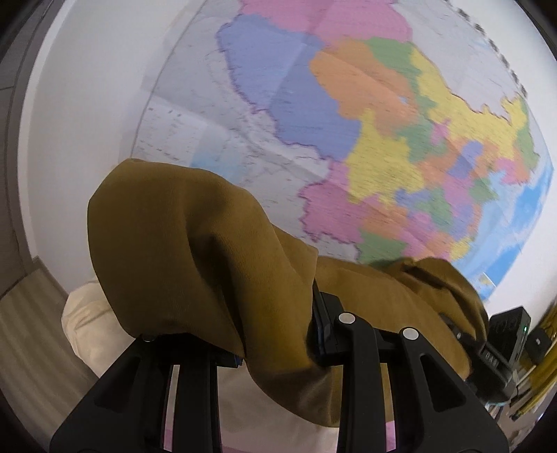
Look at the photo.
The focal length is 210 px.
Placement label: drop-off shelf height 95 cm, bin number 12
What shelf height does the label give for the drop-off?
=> The label gives a shelf height of 95 cm.
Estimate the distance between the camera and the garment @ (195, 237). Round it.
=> Approx. 3 in.
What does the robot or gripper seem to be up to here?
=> It seems to be handling a soft, brown, cloth-like item.
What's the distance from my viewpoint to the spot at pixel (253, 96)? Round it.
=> Approx. 11 in.
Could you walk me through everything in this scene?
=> A large, folded piece of brown, cloth-like material fills the middle of the view, with black gripper parts around its lower edge. Behind it is a pale surface with a patchwork of pink, blue, green, yellow and orange, a bit like a map. Something cream-coloured sits at the lower left, next to a grey-brown area along the left side.
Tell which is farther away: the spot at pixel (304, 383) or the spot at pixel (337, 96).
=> The spot at pixel (337, 96).
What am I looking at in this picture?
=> It's a close-up of folded brown, cloth-like material by black gripper parts, in front of a pale surface with multicoloured patches.
